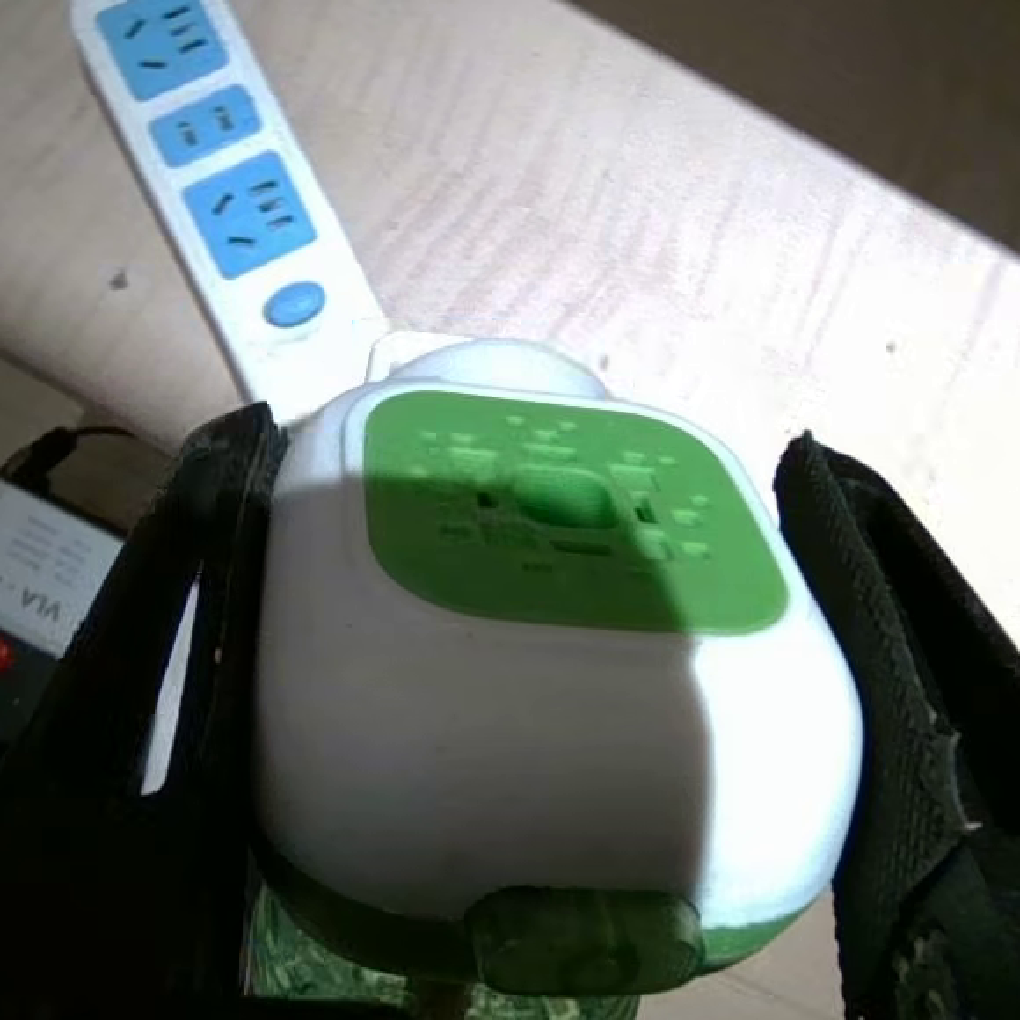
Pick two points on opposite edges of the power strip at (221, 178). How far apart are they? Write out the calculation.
Real size ≈ 5.1 cm
Edge pixels: (156, 210), (295, 143)
Size in pixels = √((295 − 156)² + (210 − 143)²) = 154 px
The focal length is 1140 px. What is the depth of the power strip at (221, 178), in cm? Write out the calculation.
Distance = focal length × real size / size in pixels = 1140 × 5.1 / 154 = 37.8 cm
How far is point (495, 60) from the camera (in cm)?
41.8
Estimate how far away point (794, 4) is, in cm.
42.8
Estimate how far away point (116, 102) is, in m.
0.377
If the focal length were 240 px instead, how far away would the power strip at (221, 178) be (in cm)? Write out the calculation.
Distance = focal length × real size / size in pixels = 240 × 5.1 / 154 = 7.9 cm
